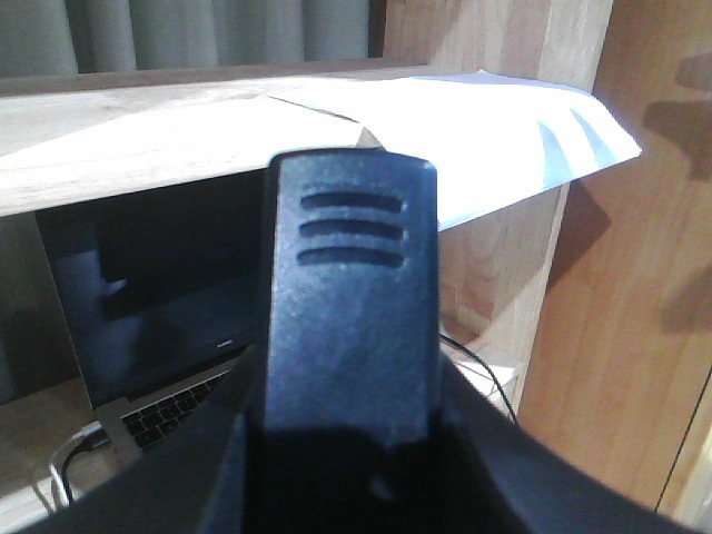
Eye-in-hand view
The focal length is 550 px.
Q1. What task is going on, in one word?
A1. Unclear

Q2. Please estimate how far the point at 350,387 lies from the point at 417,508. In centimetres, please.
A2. 1.9 cm.

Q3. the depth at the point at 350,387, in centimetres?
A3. 8.2 cm.

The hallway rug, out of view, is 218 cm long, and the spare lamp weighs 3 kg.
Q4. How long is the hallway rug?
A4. 218 cm

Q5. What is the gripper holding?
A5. Nothing that can be seen

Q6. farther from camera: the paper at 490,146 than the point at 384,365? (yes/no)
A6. Yes.

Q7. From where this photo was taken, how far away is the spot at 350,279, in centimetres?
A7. 8.6 cm.

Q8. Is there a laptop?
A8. Yes, there is an open laptop under the wooden shelf.

